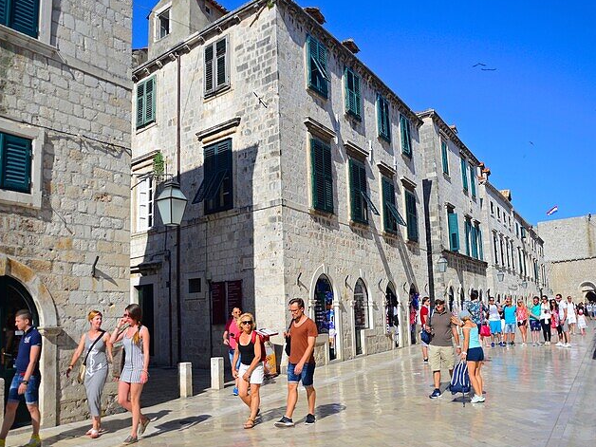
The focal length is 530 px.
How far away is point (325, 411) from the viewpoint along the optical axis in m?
8.58

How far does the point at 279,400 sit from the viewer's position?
10.1 meters

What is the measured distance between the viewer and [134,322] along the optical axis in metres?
7.14

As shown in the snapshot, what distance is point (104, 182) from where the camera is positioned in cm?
929

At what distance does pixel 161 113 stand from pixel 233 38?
3939 mm

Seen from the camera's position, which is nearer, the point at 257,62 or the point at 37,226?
the point at 37,226

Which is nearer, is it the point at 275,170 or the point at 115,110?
the point at 115,110

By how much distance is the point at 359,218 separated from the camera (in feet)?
62.9

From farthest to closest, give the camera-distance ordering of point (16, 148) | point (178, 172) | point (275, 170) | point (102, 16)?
1. point (178, 172)
2. point (275, 170)
3. point (102, 16)
4. point (16, 148)

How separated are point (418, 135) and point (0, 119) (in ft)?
70.9

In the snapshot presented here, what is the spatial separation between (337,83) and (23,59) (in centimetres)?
1251

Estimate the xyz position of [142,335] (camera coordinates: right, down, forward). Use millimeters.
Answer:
(-2058, 1481, 6966)

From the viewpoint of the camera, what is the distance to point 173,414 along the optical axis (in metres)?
8.94

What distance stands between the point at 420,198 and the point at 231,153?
40.2ft

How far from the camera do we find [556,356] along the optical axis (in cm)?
1612

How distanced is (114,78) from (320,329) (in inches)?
389

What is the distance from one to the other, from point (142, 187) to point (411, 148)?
1276 centimetres

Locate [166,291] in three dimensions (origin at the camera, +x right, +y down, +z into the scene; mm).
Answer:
(-4395, 2278, 17593)

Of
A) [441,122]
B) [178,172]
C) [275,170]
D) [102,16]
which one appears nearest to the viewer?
[102,16]

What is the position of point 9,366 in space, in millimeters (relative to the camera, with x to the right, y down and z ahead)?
(-4246, 2109, 7697)

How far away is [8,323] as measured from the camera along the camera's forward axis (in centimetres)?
776

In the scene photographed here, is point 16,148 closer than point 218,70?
Yes

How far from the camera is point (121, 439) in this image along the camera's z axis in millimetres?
7073
